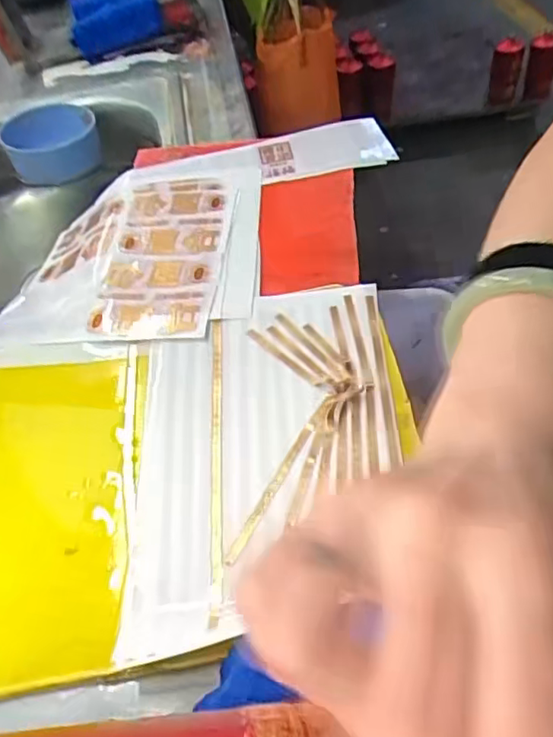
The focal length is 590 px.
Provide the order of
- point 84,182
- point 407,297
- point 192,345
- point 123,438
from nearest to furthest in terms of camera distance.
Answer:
point 123,438
point 192,345
point 84,182
point 407,297

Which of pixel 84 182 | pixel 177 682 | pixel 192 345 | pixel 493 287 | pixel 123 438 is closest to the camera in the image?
pixel 493 287

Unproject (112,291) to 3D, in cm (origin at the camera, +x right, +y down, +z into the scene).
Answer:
(-13.0, -6.1, 46.7)

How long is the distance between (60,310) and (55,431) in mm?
126

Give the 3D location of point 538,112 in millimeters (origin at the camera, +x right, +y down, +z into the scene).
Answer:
(892, -871, 1989)

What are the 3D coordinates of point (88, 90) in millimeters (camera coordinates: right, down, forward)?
(-246, -365, 773)

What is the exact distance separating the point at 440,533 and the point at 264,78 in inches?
41.23

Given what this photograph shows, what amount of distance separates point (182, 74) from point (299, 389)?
0.565 metres

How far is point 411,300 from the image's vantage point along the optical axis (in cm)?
106.3

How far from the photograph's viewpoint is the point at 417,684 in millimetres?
116

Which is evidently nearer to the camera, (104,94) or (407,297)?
(104,94)

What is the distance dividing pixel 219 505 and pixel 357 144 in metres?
0.402

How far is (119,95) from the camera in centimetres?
74.0

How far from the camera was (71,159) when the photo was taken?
27.48 inches

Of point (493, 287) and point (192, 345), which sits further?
point (192, 345)

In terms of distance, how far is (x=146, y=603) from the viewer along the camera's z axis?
12.18 inches

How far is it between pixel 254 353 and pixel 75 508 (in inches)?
6.06

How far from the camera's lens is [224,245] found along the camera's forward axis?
490 mm

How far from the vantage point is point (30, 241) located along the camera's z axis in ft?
2.363

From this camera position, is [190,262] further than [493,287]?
Yes

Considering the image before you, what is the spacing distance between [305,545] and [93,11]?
2.979ft

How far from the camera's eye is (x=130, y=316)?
451 millimetres

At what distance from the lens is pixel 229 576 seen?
0.314m
